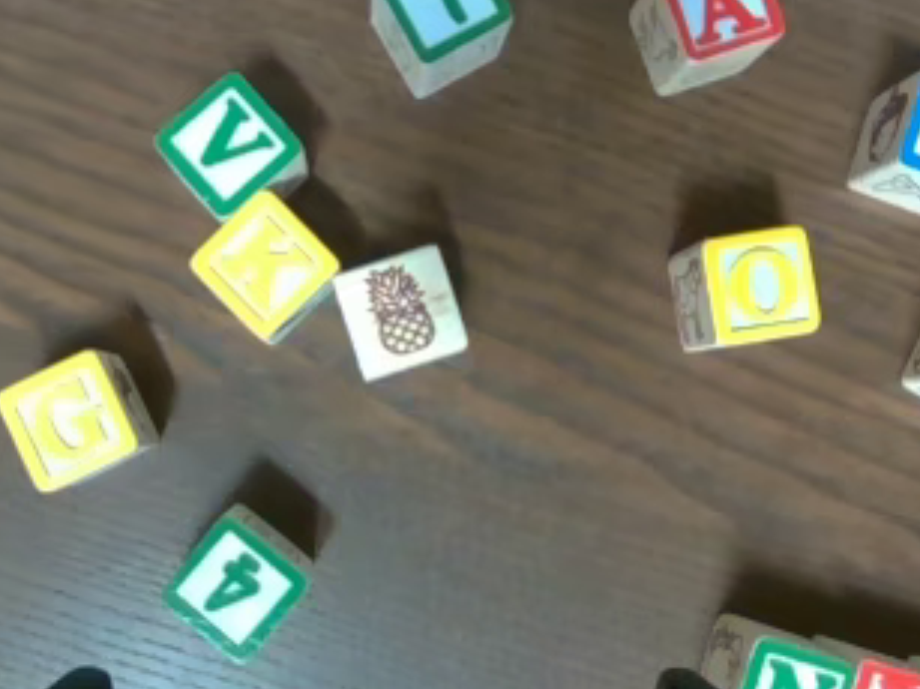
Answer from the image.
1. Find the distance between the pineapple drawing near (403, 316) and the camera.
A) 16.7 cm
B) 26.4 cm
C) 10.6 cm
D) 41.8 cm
B
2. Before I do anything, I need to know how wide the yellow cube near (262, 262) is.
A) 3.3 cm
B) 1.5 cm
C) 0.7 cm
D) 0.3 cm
A
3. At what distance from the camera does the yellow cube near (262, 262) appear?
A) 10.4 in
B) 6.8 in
A
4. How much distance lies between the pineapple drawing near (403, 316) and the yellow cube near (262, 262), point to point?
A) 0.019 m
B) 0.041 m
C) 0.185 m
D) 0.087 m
B
